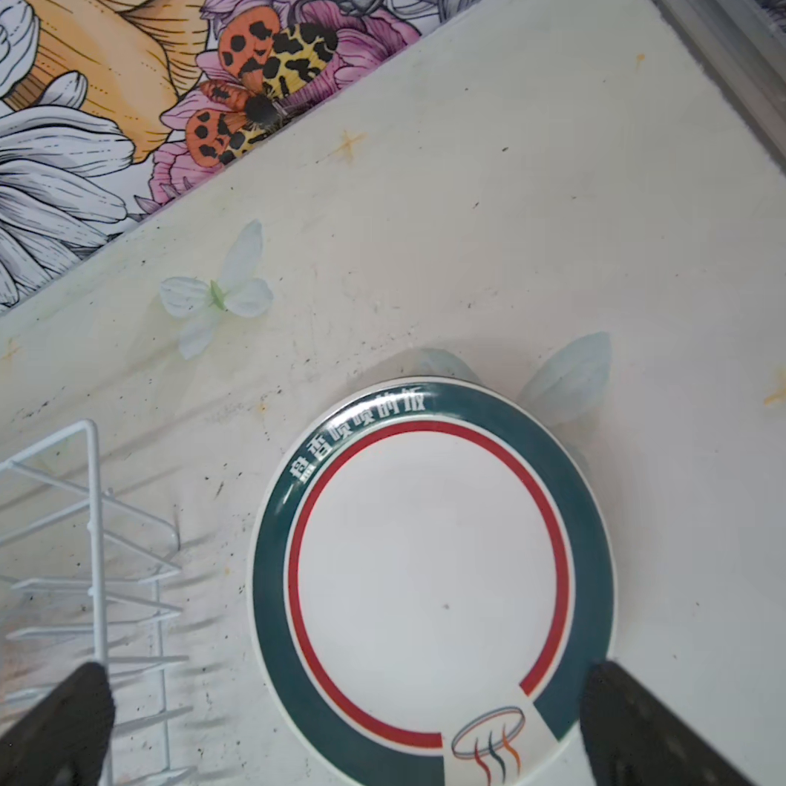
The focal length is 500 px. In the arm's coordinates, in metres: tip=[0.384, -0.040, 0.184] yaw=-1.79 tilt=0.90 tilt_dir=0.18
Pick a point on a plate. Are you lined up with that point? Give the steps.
Plate: at (431, 562)
Where the gripper would land if lowered straight down: (489, 634)
Gap right in the image ≈ -0.026 m
Gap up in the image ≈ 0.030 m
Image right, in the arm's axes = (cos(yaw), sin(yaw)) = (cos(-1.79), sin(-1.79)) = (-0.217, -0.976)
Image up, in the arm's axes = (-sin(yaw), cos(yaw)) = (0.976, -0.217)
Move = gap right · image right + gap up · image up = -0.026 · (-0.217, -0.976) + 0.030 · (0.976, -0.217) = (0.035, 0.019) m
New position = tip + move = (0.384, -0.040) + (0.035, 0.019) = (0.419, -0.021) m
Distance to move = √(0.035² + 0.019²) = 0.040 m
Lined up (within 0.02 m)? 0.040 ≥ 0.02, so no
